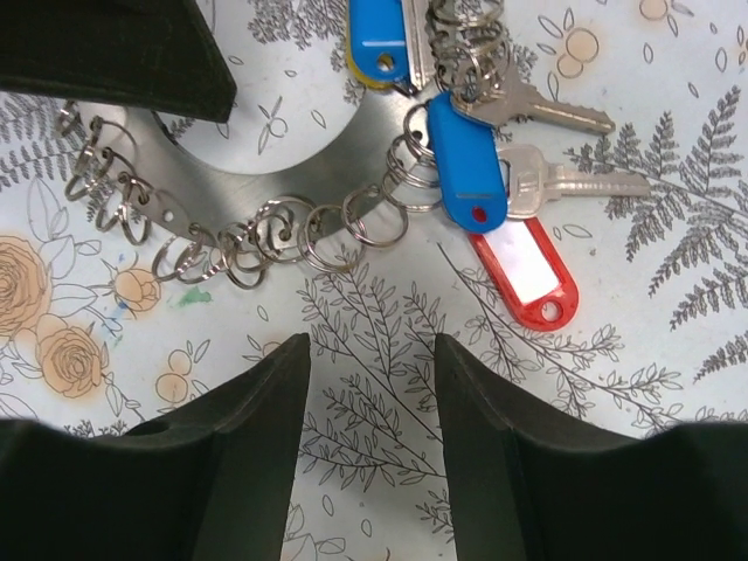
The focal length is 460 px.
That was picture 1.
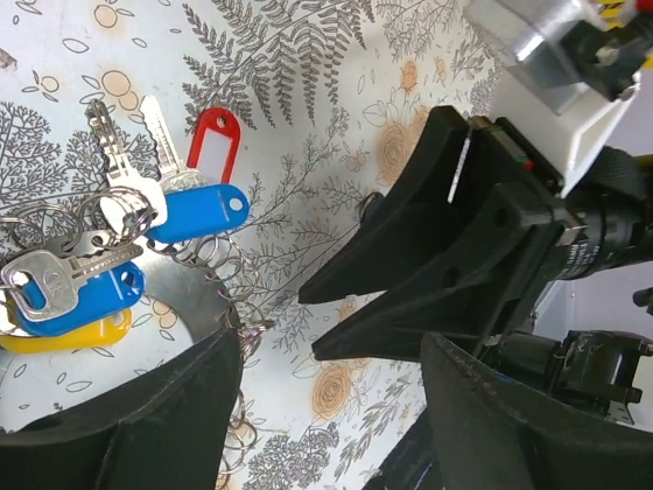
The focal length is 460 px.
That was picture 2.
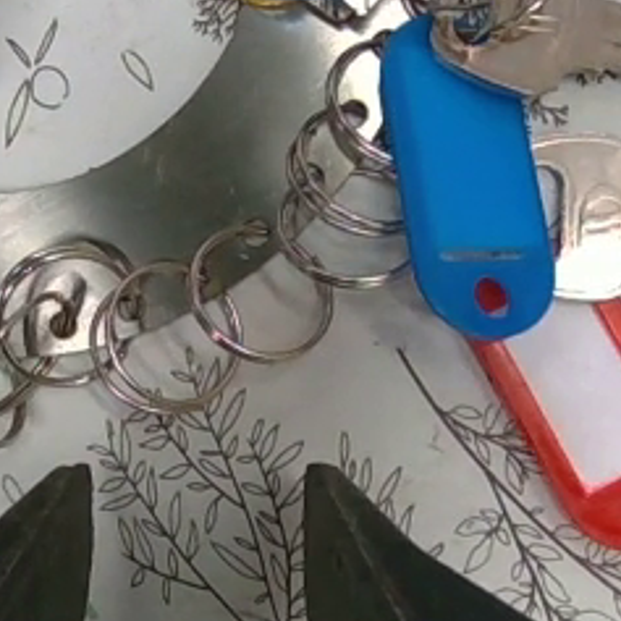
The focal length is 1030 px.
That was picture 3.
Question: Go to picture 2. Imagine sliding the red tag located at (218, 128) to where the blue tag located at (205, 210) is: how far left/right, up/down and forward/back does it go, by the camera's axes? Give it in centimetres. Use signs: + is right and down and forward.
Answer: (-0.3, 4.1, -1.1)

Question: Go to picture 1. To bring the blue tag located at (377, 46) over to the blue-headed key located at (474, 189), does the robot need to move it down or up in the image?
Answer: down

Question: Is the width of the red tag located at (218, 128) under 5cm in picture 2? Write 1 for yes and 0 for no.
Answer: 1

